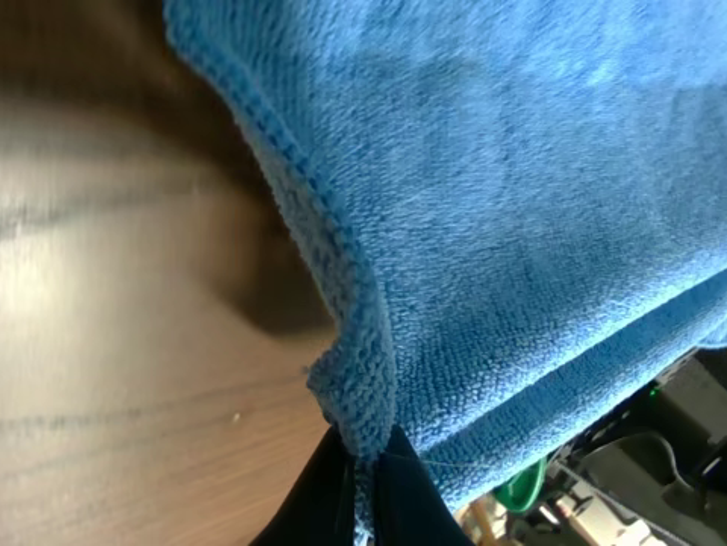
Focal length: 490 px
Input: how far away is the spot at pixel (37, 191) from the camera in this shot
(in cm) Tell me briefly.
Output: In this image, the depth of the spot at pixel (37, 191) is roughly 8.7 centimetres.
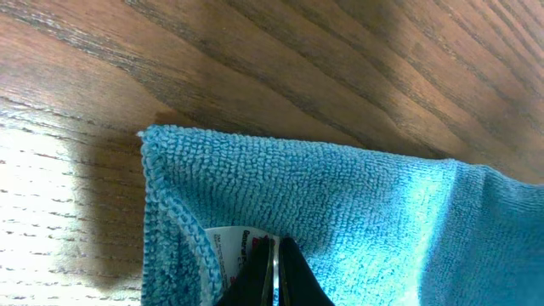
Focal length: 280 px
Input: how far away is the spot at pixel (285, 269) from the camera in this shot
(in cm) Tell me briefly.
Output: In this image, the depth of the spot at pixel (285, 269) is roughly 7.0 centimetres.
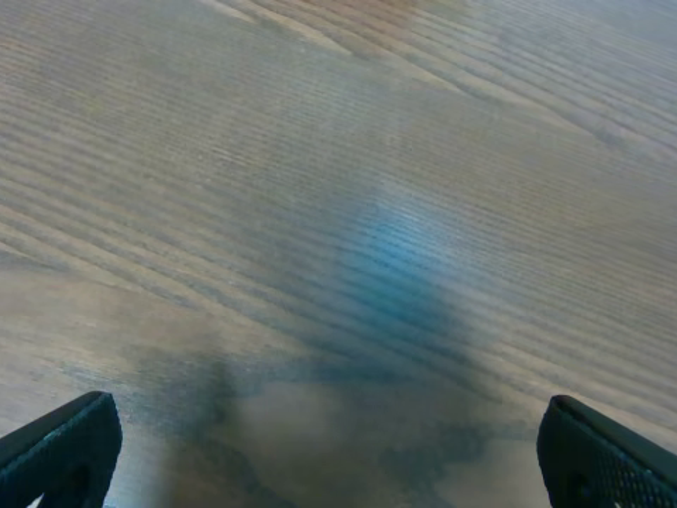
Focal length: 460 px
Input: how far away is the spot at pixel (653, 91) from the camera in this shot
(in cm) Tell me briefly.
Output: In this image, the depth of the spot at pixel (653, 91) is roughly 32.6 centimetres.
